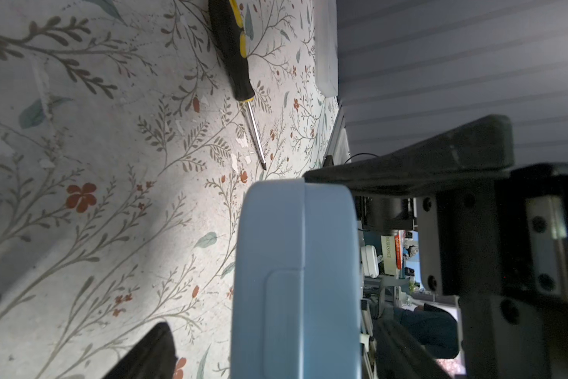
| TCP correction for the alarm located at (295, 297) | Right: 6 millimetres, up: 30 millimetres |
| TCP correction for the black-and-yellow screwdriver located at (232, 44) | Left: 32 millimetres, up: 90 millimetres |
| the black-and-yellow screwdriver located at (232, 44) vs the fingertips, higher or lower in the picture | Higher |
